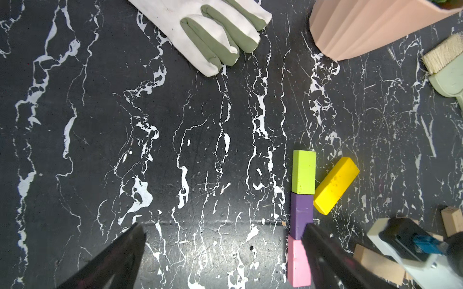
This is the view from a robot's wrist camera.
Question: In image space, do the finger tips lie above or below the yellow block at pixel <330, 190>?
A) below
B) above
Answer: A)

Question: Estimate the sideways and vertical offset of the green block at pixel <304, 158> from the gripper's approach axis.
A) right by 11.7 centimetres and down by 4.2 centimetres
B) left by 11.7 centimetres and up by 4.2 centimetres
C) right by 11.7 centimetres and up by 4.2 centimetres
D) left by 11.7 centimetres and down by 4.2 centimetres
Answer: A)

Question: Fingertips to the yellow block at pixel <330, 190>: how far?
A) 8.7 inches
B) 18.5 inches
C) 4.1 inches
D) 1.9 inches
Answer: A)

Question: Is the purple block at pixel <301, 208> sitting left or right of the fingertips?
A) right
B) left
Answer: A)

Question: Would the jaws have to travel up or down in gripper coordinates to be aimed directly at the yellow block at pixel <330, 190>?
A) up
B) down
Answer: B)

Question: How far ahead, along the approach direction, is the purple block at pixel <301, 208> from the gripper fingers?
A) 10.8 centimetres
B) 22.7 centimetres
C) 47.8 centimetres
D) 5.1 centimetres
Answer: A)

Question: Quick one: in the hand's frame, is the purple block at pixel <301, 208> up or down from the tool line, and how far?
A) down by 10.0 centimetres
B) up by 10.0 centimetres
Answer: A)

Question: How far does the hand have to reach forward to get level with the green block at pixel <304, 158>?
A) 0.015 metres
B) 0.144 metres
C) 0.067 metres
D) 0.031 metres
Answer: B)

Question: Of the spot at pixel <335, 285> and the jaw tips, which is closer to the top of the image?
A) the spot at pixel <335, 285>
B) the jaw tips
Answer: B)

